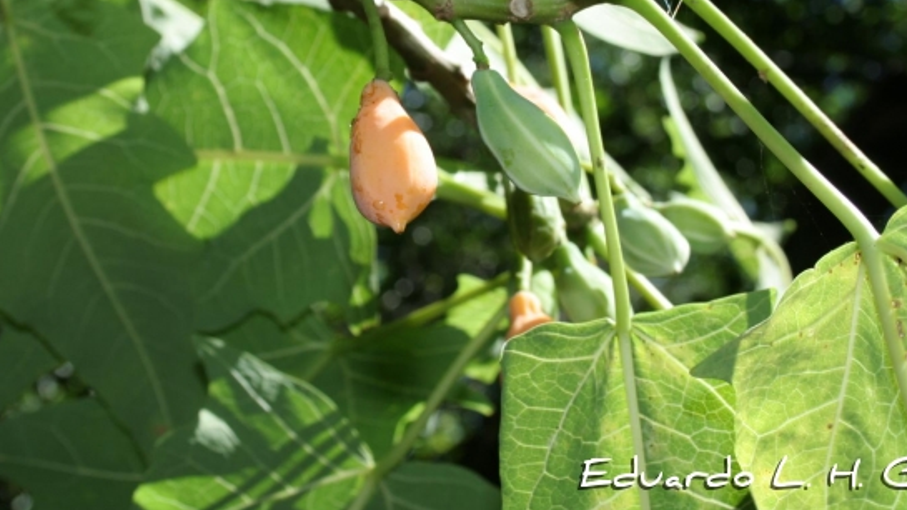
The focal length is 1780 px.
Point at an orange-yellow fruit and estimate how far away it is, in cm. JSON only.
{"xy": [390, 160], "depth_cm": 44.9}
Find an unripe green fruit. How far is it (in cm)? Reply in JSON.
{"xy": [525, 139], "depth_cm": 45.9}
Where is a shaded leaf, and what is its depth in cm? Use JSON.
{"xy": [64, 194], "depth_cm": 60.3}
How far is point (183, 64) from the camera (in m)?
0.64
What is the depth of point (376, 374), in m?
0.67
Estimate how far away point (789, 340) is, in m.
0.49
